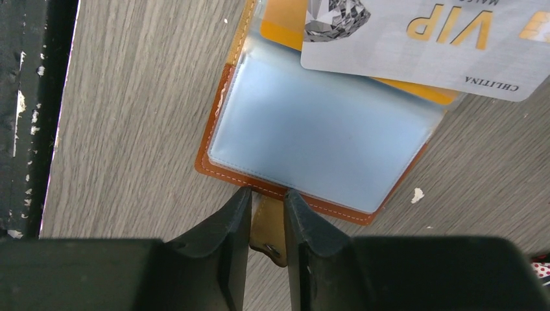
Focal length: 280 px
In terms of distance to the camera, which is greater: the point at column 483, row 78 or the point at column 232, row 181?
The point at column 232, row 181.
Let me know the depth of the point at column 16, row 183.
Approximately 16.0 cm.
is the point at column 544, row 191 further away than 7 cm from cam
Yes.
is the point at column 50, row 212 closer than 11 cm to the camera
No.
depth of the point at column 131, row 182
Approximately 15.9 cm.
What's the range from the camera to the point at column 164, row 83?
Approximately 13.2 cm.
